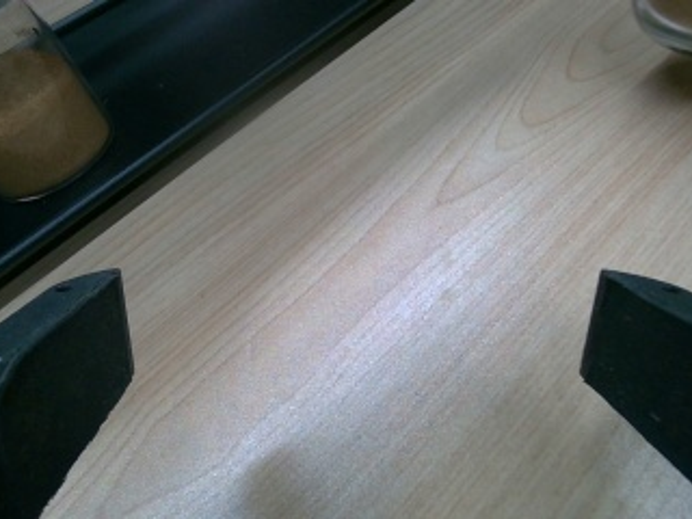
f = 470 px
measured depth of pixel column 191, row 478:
0.091 metres
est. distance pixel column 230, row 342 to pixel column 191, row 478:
0.031 metres
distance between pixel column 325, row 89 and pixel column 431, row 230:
0.084 metres
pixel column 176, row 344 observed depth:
0.113 metres
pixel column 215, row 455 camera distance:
0.095 metres
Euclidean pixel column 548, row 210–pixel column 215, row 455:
0.097 metres
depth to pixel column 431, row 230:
0.124 metres
